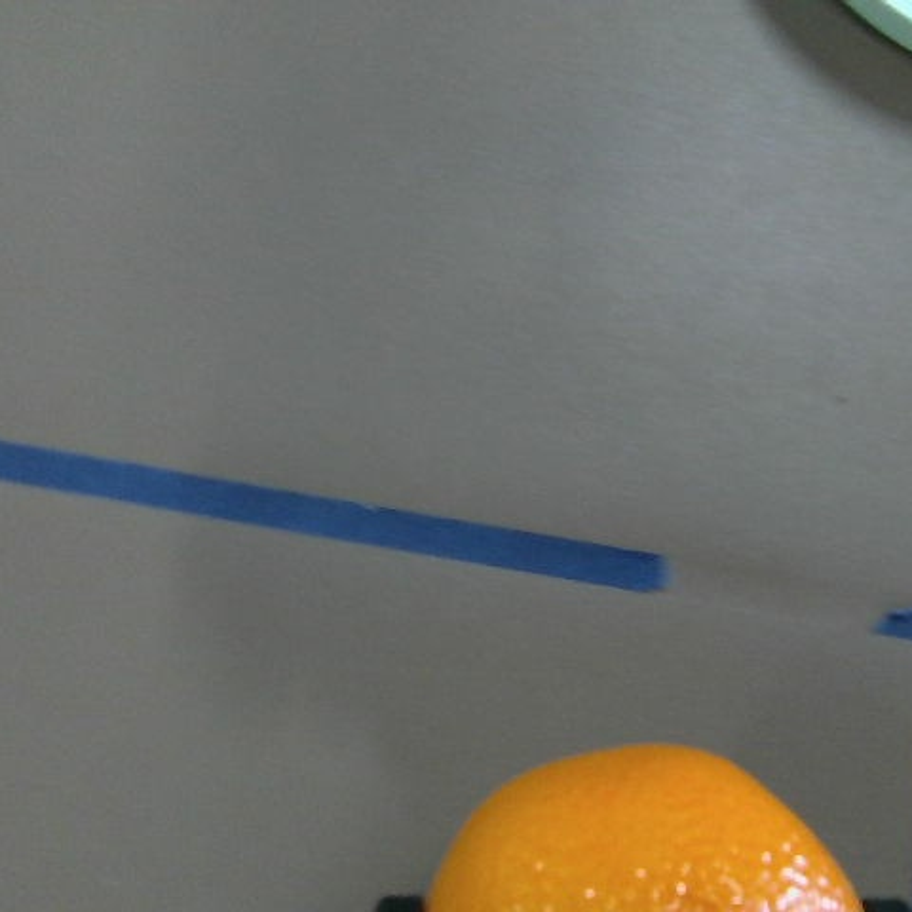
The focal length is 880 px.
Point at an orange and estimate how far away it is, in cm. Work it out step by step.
Location: (641, 827)
Opposite edges: (462, 828), (808, 828)
Size in pixels = 808 - 462 = 346 px
Actual size ≈ 6.3 cm
Depth = focal length · actual size / size in pixels = 880 · 6.3 / 346 = 16.0 cm
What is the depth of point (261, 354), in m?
0.22
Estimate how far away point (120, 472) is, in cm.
21.5
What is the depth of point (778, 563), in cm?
21.6
